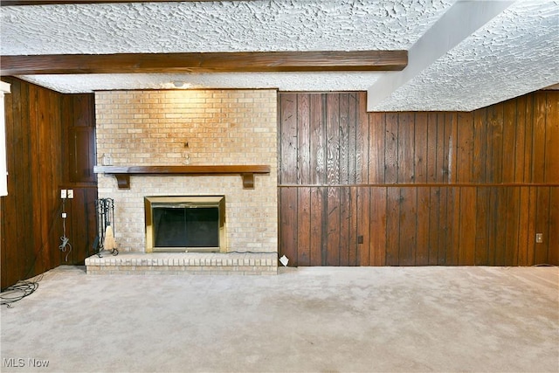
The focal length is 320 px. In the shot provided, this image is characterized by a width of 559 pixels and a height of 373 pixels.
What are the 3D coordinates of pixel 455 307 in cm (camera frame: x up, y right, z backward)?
(-111, 161, -295)

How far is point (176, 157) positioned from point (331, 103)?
2122 mm

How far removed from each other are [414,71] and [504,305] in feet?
7.58

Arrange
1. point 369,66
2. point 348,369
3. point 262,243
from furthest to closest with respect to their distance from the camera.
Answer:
point 262,243 → point 369,66 → point 348,369

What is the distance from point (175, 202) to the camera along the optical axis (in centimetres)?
417

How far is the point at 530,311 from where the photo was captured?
2.88m

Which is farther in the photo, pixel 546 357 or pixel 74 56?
pixel 74 56

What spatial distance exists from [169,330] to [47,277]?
2340mm

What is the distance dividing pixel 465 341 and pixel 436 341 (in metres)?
0.21

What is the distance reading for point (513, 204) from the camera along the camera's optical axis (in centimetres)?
425

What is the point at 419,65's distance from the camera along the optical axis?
2510 mm

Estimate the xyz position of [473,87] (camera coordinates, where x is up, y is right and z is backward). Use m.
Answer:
(0.92, 1.81, -3.00)

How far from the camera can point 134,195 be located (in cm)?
418

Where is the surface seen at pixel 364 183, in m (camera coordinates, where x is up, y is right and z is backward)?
(0.05, 1.13, -4.27)

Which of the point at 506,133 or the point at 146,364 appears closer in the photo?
the point at 146,364

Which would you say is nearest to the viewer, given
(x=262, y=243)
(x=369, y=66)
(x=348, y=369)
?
(x=348, y=369)

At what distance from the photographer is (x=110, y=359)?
2178 mm

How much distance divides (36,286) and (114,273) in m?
0.77

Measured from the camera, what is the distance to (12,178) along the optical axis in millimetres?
3621

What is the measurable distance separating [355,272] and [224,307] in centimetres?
178

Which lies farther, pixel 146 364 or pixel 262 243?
pixel 262 243

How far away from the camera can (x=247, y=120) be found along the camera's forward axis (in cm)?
411

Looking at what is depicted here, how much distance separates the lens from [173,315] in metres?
2.79
